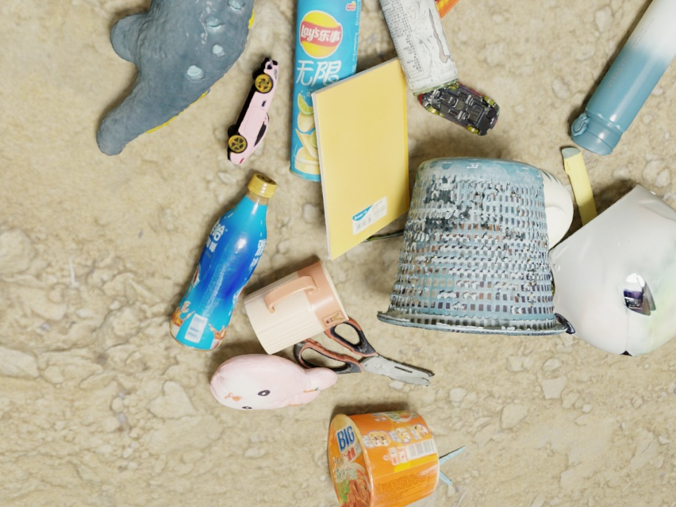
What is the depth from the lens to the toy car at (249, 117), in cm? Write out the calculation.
Edge pixels: (278, 63), (231, 162)
True size parallel to the image plane ≈ 12.0 cm
Size in the image = √((278 - 231)² + (162 - 63)²) = 110 px
Focal length ≈ 730 px
Distance from the camera = focal length · true size / size in the image = 730 · 12.0 / 110 = 79.6 cm
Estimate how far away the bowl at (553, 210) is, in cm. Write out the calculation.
Edge pixels: (518, 163), (550, 249)
True size parallel to the image plane ≈ 12.2 cm
Size in the image = √((550 - 518)² + (249 - 163)²) = 92 px
Distance from the camera = focal length · true size / size in the image = 730 · 12.2 / 92 = 96.8 cm
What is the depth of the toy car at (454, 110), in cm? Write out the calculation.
Edge pixels: (421, 94), (492, 128)
True size parallel to the image plane ≈ 9.7 cm
Size in the image = √((492 - 421)² + (128 - 94)²) = 79 px
Distance from the camera = focal length · true size / size in the image = 730 · 9.7 / 79 = 89.6 cm
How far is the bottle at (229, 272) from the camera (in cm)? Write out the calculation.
Edge pixels: (266, 176), (186, 346)
True size parallel to the image plane ≈ 22.0 cm
Size in the image = √((266 - 186)² + (346 - 176)²) = 188 px
Distance from the camera = focal length · true size / size in the image = 730 · 22.0 / 188 = 85.4 cm
